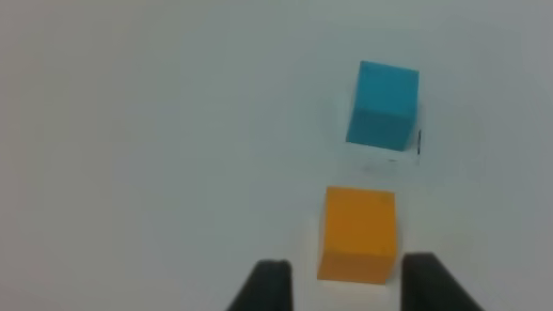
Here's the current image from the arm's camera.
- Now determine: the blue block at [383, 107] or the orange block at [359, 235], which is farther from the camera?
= blue block
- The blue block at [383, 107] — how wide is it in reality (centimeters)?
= 4.1
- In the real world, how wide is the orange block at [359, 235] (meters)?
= 0.041
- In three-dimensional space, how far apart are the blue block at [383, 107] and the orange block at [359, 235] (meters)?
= 0.095
